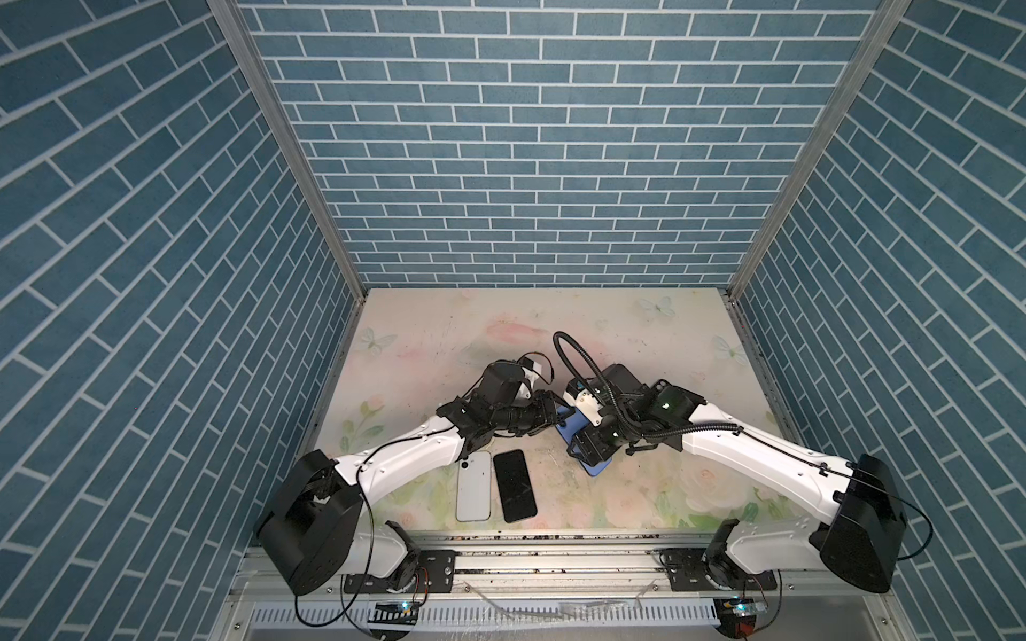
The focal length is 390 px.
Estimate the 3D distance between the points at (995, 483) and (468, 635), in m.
0.851
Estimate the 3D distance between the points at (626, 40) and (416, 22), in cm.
40.0
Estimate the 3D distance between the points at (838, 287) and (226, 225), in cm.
124.0
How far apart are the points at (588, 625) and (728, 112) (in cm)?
106.8
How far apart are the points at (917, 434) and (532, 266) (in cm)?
92.0
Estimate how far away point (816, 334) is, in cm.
92.2
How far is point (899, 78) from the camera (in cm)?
72.4
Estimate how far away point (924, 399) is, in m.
0.670
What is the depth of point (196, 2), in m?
0.688
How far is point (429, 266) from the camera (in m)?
1.200
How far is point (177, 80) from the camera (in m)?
0.624
